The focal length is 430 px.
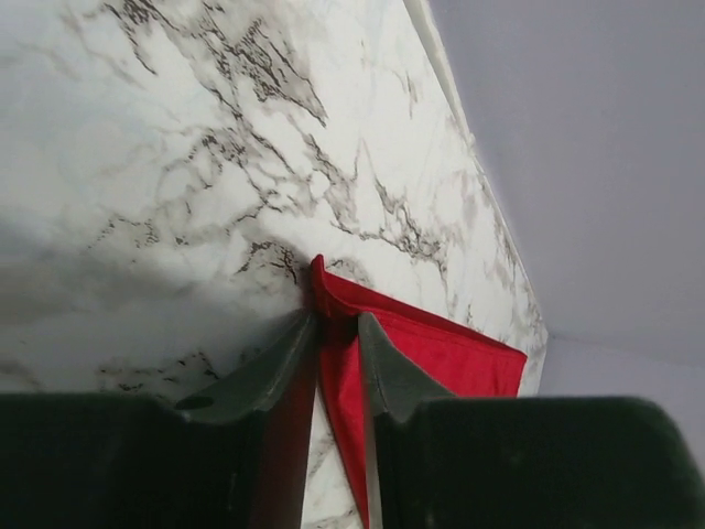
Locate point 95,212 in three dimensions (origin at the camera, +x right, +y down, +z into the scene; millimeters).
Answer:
(-54, -12, 88)

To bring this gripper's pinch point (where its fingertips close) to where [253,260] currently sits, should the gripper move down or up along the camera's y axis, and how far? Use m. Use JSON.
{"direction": "up", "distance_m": 0.021}

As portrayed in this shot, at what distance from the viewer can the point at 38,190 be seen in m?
0.079

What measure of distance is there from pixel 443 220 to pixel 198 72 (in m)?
0.170

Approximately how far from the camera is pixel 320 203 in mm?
150

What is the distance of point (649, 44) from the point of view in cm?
18.9

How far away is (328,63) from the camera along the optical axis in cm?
14.3

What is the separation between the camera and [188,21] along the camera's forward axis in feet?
0.325

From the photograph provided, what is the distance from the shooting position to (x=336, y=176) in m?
0.156

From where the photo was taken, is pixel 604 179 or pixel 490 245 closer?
pixel 604 179

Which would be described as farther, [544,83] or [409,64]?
[544,83]

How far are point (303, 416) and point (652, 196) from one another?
295 millimetres

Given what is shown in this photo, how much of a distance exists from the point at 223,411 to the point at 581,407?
5.4 centimetres

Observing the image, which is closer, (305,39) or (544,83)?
(305,39)

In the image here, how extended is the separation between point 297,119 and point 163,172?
5.1 centimetres

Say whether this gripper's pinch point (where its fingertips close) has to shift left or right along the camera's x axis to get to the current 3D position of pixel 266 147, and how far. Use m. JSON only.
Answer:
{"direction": "left", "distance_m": 0.020}

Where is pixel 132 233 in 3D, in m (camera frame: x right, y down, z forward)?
(-0.050, -0.008, 0.095)

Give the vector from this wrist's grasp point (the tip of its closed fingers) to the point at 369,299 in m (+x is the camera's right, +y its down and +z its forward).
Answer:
(0.012, -0.006, 0.032)

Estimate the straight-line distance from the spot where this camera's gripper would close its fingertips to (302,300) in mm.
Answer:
15

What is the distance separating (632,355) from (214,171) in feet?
2.512

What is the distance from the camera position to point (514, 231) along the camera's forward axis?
0.400m

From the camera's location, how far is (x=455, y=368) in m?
0.299

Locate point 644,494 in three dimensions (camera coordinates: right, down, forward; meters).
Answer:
(0.020, 0.015, 0.029)

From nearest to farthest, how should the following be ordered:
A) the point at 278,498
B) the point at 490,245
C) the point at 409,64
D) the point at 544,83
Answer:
the point at 278,498
the point at 409,64
the point at 544,83
the point at 490,245

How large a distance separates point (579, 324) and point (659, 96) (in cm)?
47.2

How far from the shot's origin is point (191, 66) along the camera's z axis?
101mm

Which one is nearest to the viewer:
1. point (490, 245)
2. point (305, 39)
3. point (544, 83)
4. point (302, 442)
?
point (302, 442)
